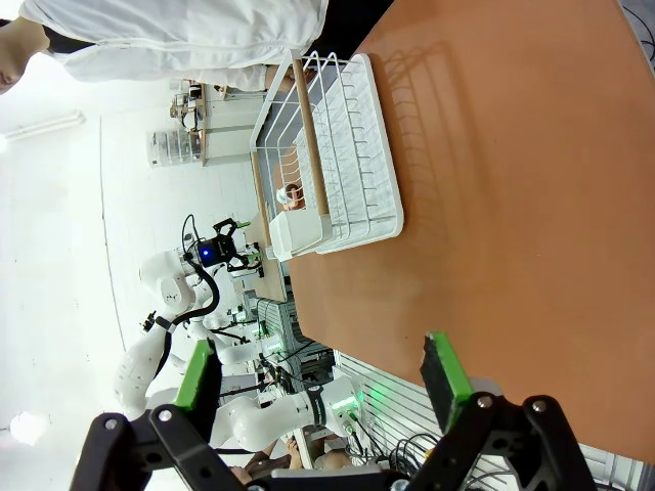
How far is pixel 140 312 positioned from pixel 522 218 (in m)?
4.91

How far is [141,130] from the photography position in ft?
15.46

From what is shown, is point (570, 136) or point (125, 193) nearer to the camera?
point (570, 136)

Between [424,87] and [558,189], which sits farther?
[424,87]

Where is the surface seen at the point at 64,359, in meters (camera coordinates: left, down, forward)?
(3.457, 1.403, 3.860)

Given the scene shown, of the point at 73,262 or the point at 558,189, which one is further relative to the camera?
the point at 73,262

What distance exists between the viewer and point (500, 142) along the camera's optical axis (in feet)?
1.19

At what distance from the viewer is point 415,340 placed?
592 millimetres

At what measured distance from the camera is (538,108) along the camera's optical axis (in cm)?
30.6

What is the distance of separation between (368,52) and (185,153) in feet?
15.91

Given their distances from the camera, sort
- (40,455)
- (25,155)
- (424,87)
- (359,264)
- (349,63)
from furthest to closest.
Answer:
(25,155) > (40,455) > (359,264) > (349,63) > (424,87)

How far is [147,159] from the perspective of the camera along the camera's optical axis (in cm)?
469.8

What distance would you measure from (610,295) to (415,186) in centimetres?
33.2

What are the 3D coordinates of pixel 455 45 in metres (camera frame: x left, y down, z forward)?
(-0.158, -0.256, 0.390)

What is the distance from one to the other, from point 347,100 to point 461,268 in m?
0.37

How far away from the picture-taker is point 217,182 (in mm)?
5061

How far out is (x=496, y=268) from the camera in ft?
1.32

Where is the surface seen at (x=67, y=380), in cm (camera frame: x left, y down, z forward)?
(344.0, 167.7, 382.1)

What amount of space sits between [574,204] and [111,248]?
5.13m

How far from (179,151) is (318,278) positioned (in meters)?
4.55

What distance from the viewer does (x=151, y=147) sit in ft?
15.29

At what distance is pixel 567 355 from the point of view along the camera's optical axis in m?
0.31

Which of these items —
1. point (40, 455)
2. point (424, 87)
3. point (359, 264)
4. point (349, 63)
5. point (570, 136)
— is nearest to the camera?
point (570, 136)
